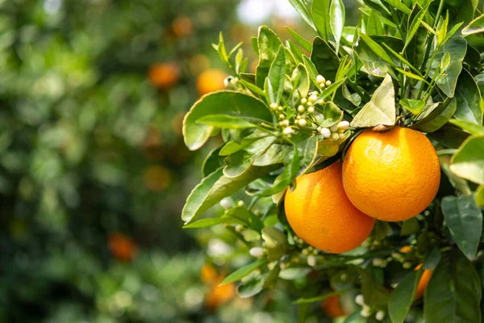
I'm wondering how far the green leaf located at (217, 190) is from the orange located at (391, 174). Tell me briefly. Answer: About 140 mm apart.
the blurred orange fruit in background located at (164, 75) how wide
Tell me briefly. Answer: Somewhere near 80 mm.
What's the actual width across the orange located at (391, 174)? Tell me briefly. Answer: Maybe 75 mm.
